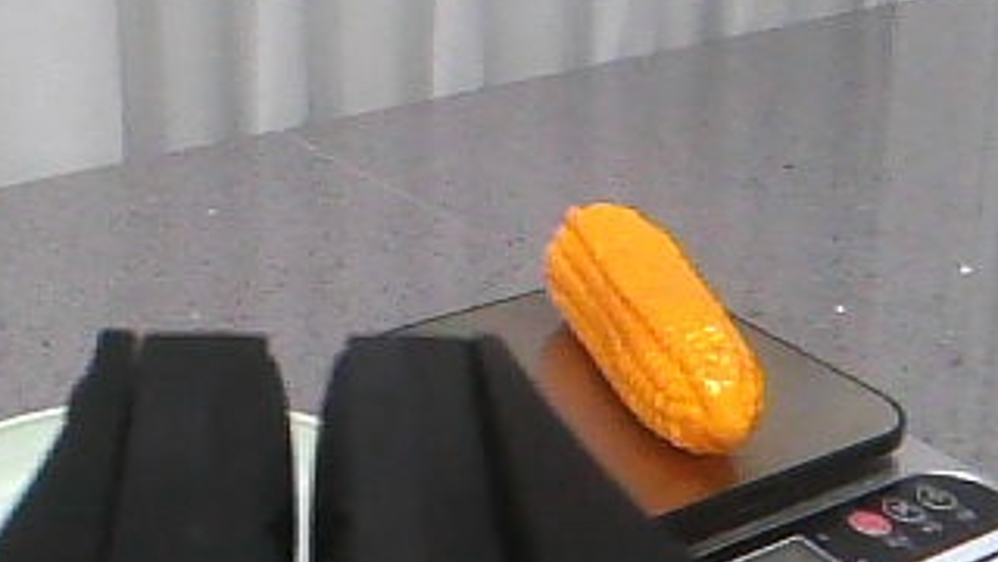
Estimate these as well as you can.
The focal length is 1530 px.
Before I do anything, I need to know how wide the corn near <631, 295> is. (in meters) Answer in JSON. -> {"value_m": 0.045}
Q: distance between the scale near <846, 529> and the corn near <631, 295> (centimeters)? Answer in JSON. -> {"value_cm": 9.4}
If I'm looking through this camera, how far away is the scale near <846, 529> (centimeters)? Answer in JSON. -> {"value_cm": 46.2}
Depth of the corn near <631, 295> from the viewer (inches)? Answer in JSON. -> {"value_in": 19.8}
